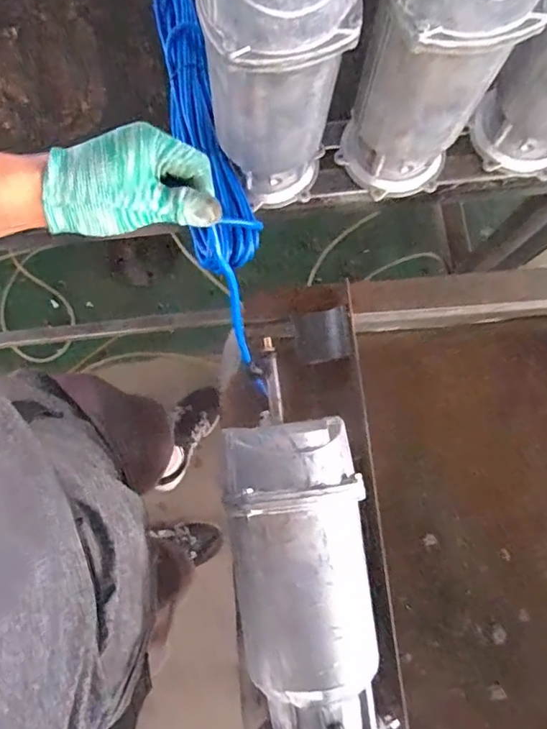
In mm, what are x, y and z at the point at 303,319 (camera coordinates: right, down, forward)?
(32, -52, 625)

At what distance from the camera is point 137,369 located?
56.50 inches

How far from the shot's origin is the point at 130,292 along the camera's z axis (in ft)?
4.85

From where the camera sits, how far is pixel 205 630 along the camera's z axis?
122.7 cm

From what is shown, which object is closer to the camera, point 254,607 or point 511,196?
point 254,607

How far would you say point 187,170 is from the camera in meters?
0.39

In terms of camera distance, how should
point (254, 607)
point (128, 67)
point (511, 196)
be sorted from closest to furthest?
point (254, 607)
point (128, 67)
point (511, 196)

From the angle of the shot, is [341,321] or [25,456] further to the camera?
[341,321]

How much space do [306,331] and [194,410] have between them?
78.4 centimetres

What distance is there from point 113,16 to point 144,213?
1.607 ft

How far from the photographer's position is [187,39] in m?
0.64

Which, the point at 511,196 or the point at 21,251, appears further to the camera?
the point at 21,251

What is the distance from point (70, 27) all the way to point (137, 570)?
0.71 meters

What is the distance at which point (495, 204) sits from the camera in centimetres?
129.1

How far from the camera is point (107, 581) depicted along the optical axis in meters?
0.37

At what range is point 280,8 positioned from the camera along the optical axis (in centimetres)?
38.5

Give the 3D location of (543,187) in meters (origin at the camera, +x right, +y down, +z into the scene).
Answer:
(0.348, -0.230, 0.718)

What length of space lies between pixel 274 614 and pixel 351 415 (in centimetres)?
26.0

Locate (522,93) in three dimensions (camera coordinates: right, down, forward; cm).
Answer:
(25.0, -27.5, 56.0)

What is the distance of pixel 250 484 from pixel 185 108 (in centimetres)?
46.4

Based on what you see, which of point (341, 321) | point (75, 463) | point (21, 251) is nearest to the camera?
point (75, 463)

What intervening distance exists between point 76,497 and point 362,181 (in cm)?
49.9

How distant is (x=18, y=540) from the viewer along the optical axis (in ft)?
0.91
